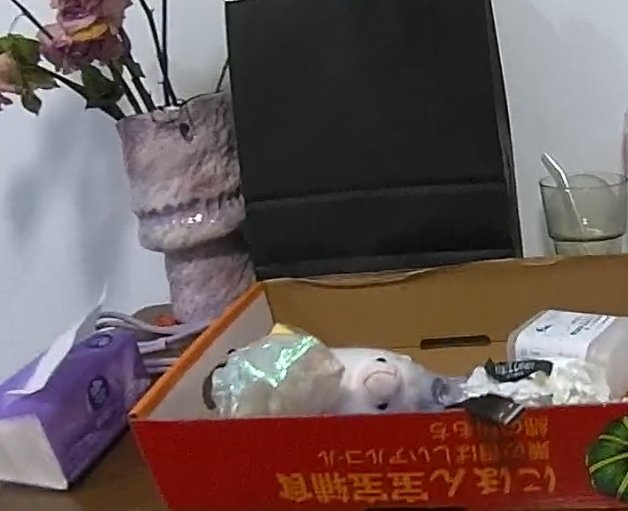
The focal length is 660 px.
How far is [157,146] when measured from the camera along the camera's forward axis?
64.9 centimetres

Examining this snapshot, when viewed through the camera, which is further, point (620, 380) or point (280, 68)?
point (280, 68)

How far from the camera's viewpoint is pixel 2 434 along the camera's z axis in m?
0.445

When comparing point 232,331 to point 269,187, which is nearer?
point 232,331

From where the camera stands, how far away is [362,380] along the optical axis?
14.83 inches

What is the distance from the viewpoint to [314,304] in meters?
0.563

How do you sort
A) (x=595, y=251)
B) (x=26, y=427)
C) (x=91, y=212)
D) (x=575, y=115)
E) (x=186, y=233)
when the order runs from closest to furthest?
1. (x=26, y=427)
2. (x=595, y=251)
3. (x=575, y=115)
4. (x=186, y=233)
5. (x=91, y=212)

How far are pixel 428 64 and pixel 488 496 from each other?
1.213 ft

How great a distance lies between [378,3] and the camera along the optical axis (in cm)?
55.6

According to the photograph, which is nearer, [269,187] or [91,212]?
[269,187]

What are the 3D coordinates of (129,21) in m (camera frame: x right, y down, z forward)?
(-0.234, -0.289, 0.754)

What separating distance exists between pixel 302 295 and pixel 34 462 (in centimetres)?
26.0

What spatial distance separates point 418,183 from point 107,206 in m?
0.462

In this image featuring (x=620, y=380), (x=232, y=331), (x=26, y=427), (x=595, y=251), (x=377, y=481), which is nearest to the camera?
(x=377, y=481)

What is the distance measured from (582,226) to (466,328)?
0.154 meters

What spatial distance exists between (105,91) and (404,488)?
514mm

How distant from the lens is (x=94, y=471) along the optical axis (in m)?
0.465

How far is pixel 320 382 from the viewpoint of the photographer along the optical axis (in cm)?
34.8

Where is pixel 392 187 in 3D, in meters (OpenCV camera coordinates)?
(0.068, -0.061, 0.589)

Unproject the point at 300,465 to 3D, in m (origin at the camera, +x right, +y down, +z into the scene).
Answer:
(-0.009, 0.112, 0.343)

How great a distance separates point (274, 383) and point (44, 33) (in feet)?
1.666

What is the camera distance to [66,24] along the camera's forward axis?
21.29 inches

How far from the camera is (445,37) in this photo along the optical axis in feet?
1.743
